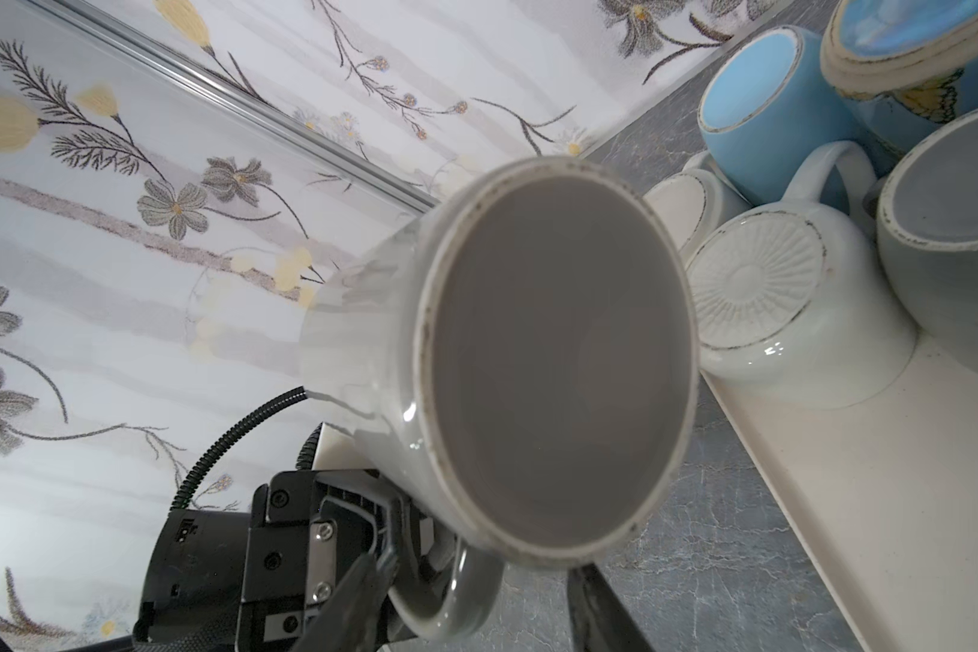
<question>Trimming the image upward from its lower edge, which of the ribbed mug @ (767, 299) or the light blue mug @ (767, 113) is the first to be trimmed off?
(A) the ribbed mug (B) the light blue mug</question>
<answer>A</answer>
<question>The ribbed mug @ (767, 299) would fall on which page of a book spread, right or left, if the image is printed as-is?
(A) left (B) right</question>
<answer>B</answer>
